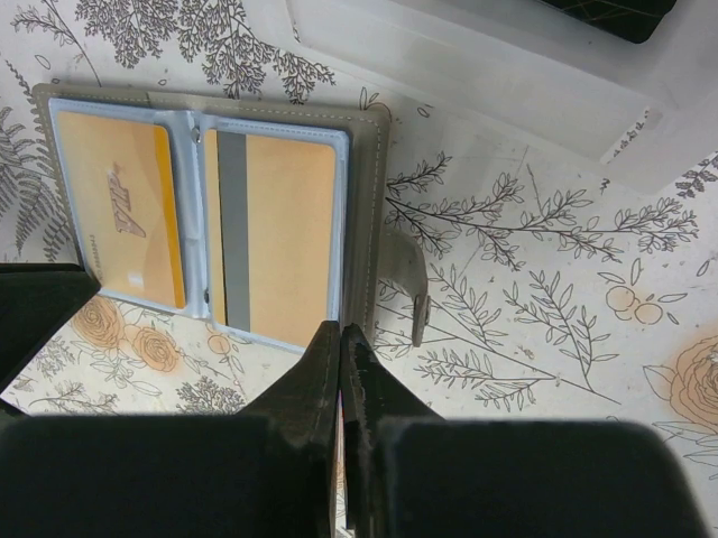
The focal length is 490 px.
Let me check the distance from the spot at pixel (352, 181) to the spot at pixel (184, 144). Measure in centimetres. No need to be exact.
approximately 7 cm
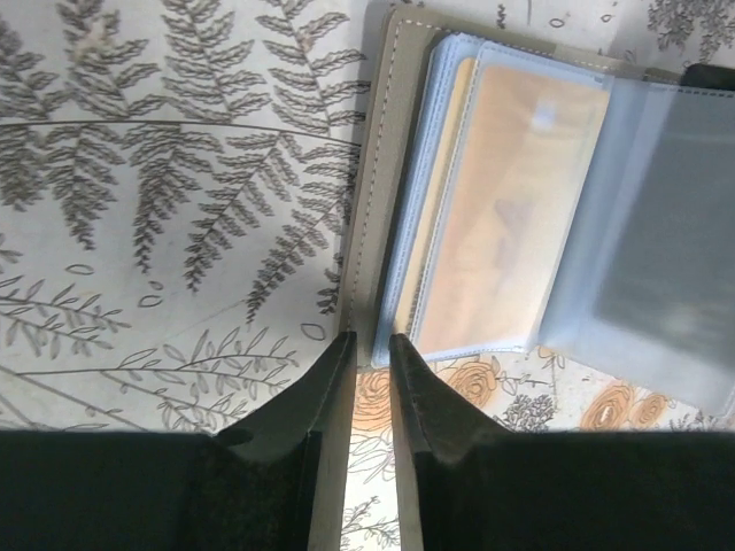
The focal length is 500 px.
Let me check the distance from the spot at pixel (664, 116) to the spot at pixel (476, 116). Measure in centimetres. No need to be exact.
approximately 7 cm
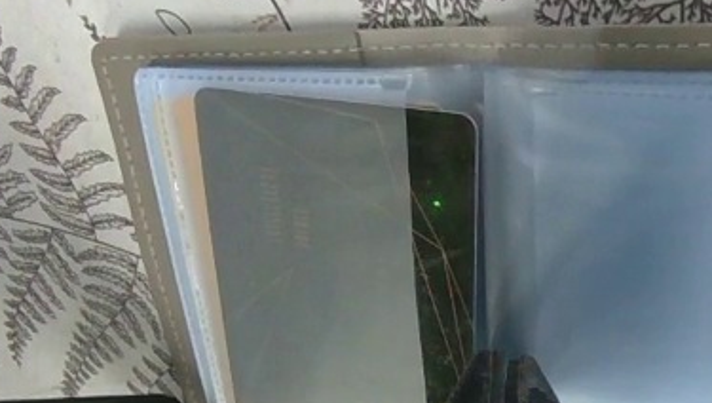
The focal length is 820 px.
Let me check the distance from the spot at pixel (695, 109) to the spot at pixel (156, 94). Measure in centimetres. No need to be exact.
approximately 10 cm
